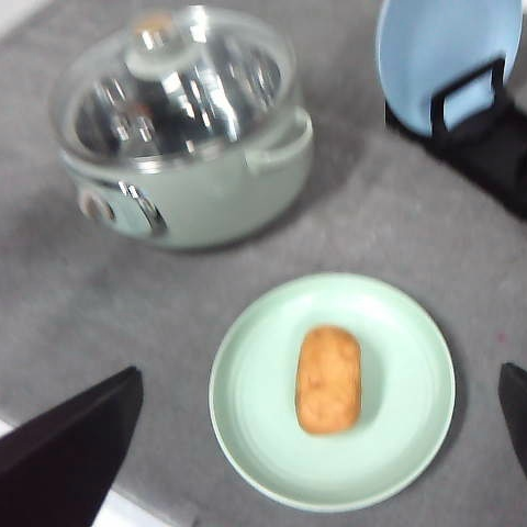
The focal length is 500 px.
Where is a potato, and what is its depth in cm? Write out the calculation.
Location: (328, 379)
Edges: (328, 325), (328, 434)
Size in the image = 434 - 325 = 109 px
True size ≈ 8.5 cm
Depth = focal length × true size / size in the image = 500 × 8.5 / 109 = 39.0 cm
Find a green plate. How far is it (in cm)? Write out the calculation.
Location: (280, 440)
Edges: (209, 393), (455, 393)
Size in the image = 455 - 209 = 246 px
True size ≈ 20.0 cm
Depth = focal length × true size / size in the image = 500 × 20.0 / 246 = 40.7 cm
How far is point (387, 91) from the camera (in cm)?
51.1
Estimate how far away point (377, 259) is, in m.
0.50
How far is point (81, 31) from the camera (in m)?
0.83
